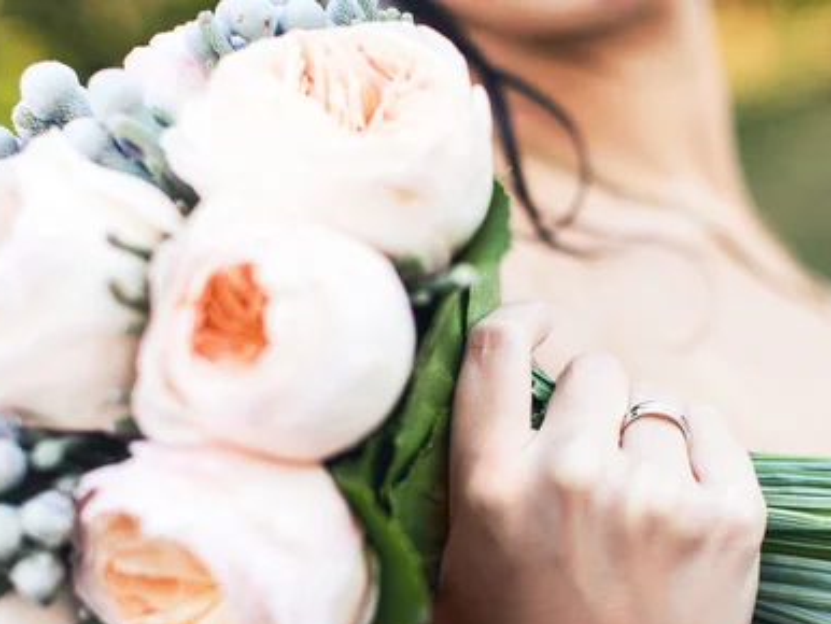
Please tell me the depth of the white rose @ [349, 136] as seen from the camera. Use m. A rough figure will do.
0.39 m
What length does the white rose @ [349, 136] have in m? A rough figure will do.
0.06 m
